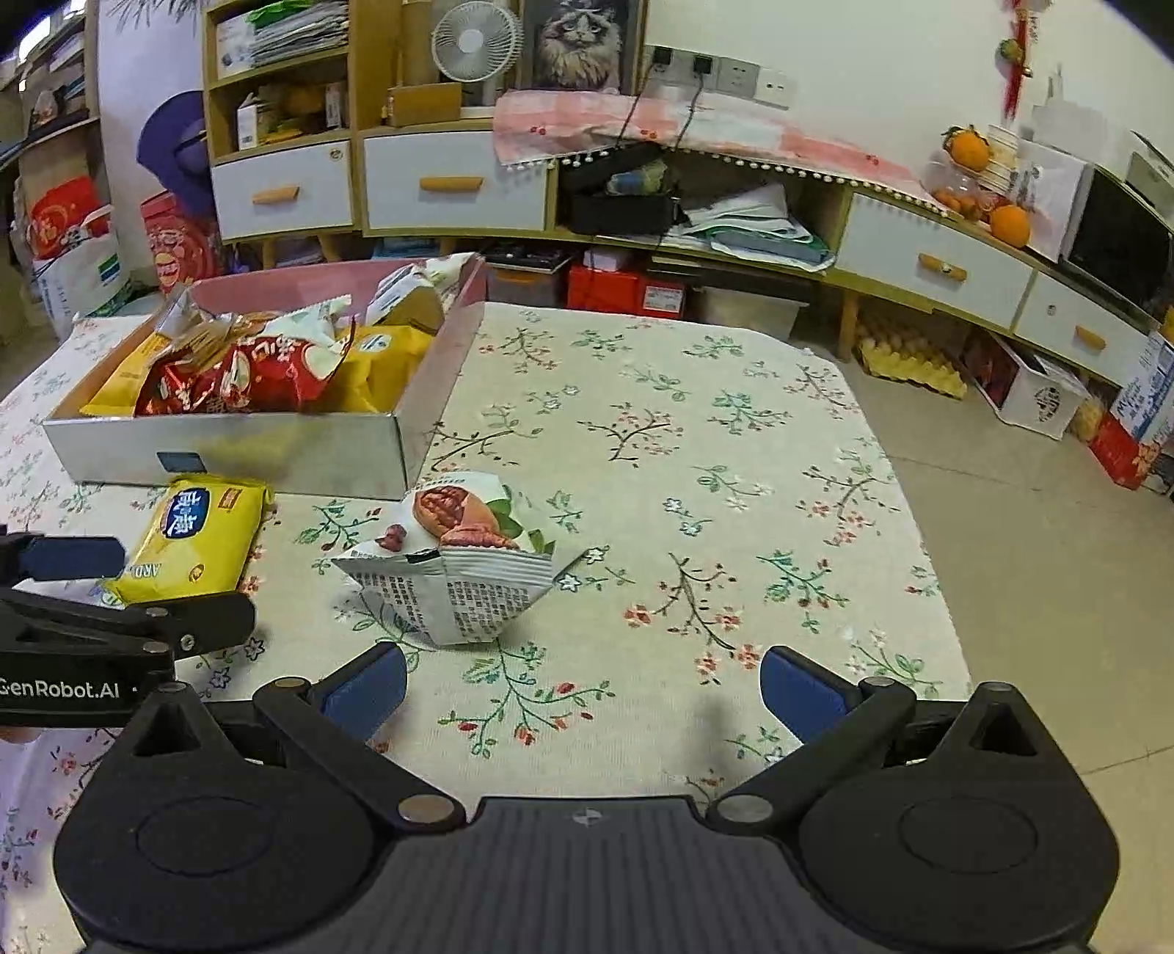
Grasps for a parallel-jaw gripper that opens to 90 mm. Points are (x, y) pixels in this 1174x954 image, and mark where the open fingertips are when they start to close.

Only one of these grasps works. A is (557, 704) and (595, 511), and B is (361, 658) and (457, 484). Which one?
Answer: B

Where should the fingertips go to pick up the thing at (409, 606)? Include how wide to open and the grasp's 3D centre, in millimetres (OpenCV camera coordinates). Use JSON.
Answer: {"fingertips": [[486, 688], [546, 509]], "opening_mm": 77, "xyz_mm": [-24, 23, 180]}

